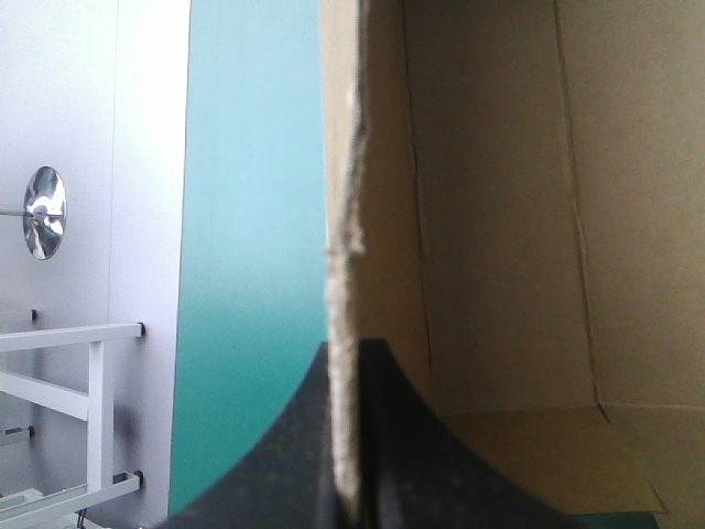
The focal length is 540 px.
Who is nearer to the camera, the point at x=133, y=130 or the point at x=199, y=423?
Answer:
point at x=199, y=423
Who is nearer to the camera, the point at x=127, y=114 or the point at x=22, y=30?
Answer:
point at x=127, y=114
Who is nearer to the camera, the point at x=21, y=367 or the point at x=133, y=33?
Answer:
point at x=133, y=33
